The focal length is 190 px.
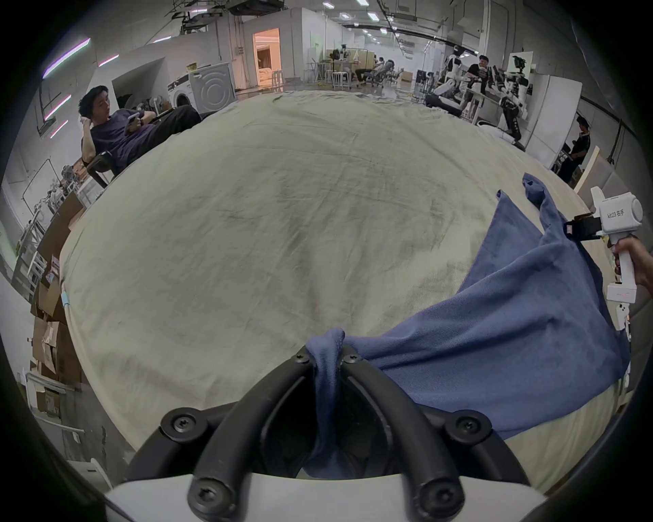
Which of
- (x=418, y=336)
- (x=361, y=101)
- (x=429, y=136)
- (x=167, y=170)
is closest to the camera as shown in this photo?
(x=418, y=336)

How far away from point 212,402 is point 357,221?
17.8 centimetres

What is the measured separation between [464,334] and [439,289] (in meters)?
0.04

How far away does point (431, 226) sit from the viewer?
0.17 metres

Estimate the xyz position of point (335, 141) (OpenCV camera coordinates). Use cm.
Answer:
(1.4, -19.3, 27.3)

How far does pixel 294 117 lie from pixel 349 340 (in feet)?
1.55

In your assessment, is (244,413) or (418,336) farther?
(418,336)

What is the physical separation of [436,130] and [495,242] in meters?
0.39

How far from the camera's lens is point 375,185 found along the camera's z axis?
7.92 inches

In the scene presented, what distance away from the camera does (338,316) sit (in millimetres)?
121

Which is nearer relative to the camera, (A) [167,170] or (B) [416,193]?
(B) [416,193]

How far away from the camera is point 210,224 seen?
0.17 meters

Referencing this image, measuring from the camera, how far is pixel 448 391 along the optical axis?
88mm

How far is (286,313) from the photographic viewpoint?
0.12 metres

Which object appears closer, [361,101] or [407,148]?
[407,148]

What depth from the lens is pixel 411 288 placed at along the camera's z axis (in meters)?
0.13

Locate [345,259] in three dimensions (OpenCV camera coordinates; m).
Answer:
(0.014, -0.002, 0.146)

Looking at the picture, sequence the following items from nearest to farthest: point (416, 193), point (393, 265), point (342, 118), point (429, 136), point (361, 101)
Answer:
point (393, 265) < point (416, 193) < point (429, 136) < point (342, 118) < point (361, 101)

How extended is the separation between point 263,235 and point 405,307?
0.418 feet

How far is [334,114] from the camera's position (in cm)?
37.9

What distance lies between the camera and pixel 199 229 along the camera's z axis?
0.548 ft

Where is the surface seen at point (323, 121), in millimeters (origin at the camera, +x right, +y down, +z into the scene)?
(-7, -297, 342)

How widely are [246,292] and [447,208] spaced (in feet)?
0.71
